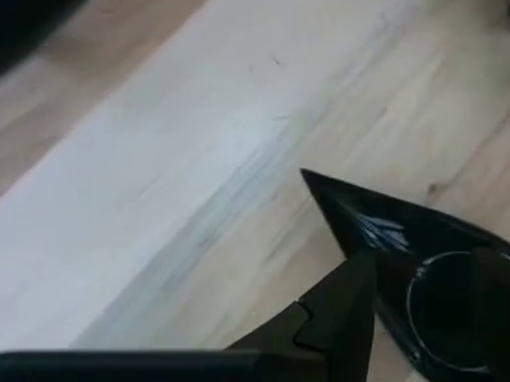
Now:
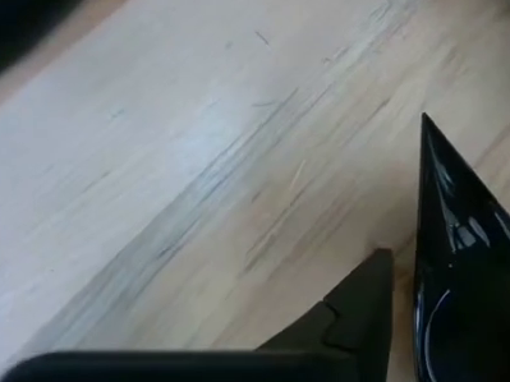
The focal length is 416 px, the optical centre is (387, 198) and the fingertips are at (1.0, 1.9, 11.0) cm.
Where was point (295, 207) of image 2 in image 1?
[308, 206]
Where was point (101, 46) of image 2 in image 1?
[147, 79]
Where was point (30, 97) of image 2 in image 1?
[93, 124]
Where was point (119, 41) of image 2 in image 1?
[161, 74]
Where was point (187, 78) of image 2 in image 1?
[216, 100]
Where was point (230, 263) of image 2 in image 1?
[255, 254]
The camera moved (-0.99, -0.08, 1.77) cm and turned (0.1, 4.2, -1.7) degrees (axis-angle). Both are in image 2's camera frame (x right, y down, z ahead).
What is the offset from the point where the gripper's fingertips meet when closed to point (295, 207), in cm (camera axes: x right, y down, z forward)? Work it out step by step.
Match in image 1: (308, 206)
Lens distortion: small
Corrected for the turn = (308, 206) rotated by (-0.1, -4.2, 1.7) degrees = (276, 204)
Disparity in x = 276 - 295 = -19 px
Pixels from centre = 276 - 387 = -111 px
Depth = (focal length · move right - pixels from centre · move ahead) / disparity = (416 · (-0.99) - (-111) · 1.77) / (-19) = (-411.84 - (-196.47)) / (-19) = -215.37 / (-19) = 11.3 cm
Right of the camera = (x - centre x) · depth / focal length = (295 - 387) · 11.3 / 416 = -2.5 cm
Down from the camera = (y - centre y) · depth / focal length = (207 - 198) · 11.3 / 416 = 0.2 cm
Offset = (right, down, depth) - fingertips = (-2.5, 0.2, 11.3) - (1.0, 1.9, 11.0) = (-3.5, -1.7, 0.3) cm
Would closing now pinch that exact spot? maybe
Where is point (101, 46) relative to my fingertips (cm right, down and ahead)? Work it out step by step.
Match in image 1: (147, 79)
Lens distortion: small, but the parallax is too slight for a reliable depth
Depth ≈ 10.3 cm
Right of the camera = (x - centre x) · depth / focal length = (101 - 387) · 10.3 / 416 = -7.1 cm
Down from the camera = (y - centre y) · depth / focal length = (46 - 198) · 10.3 / 416 = -3.8 cm
Offset = (right, down, depth) - fingertips = (-7.1, -3.8, 10.3) - (1.0, 1.9, 11.0) = (-8.1, -5.7, -0.7) cm
Would closing now pinch that exact spot? no
